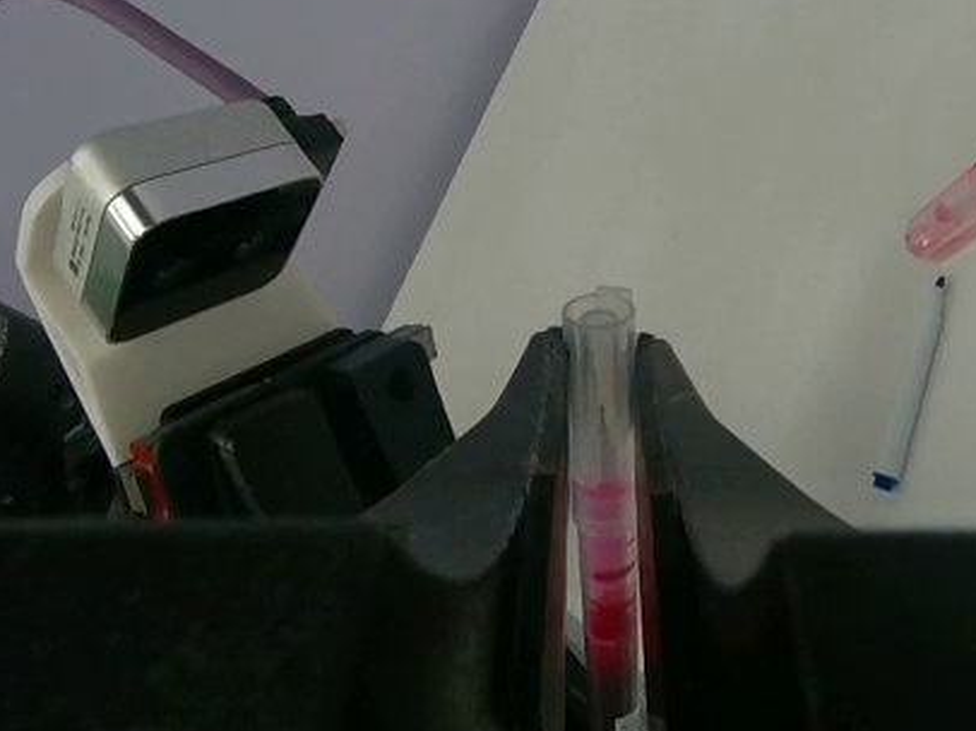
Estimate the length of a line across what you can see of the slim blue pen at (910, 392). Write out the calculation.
True size: about 8.7 cm
Edges: (883, 491), (943, 278)
Size in the image = sqrt((943 - 883)^2 + (491 - 278)^2) = 221 px
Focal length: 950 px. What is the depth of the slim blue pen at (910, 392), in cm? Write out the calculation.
Distance from the camera = focal length * true size / size in the image = 950 * 8.7 / 221 = 37.4 cm
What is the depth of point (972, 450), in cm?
33.9
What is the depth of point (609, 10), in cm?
69.4
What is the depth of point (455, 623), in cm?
4.5
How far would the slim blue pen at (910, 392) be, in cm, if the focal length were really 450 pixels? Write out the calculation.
Distance from the camera = focal length * true size / size in the image = 450 * 8.7 / 221 = 17.7 cm
